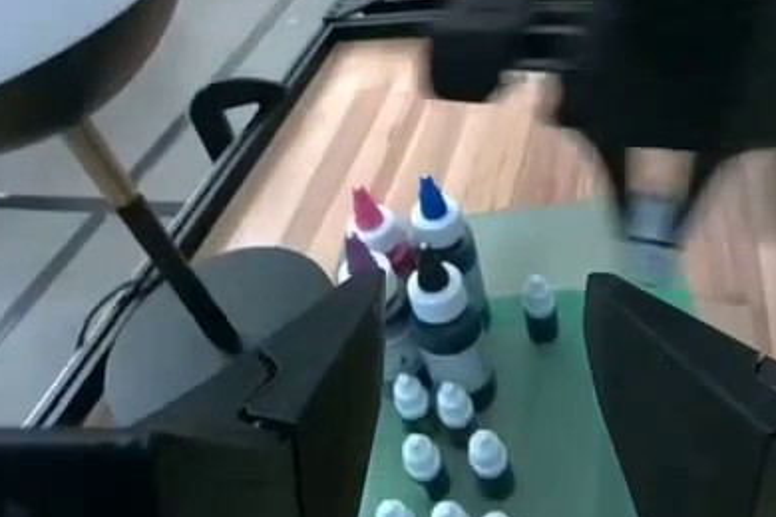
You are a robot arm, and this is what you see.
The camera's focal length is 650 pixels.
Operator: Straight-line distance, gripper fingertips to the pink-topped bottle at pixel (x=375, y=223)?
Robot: 9.4 inches
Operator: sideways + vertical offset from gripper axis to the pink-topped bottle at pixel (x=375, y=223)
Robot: left 1.7 inches; down 3.0 inches
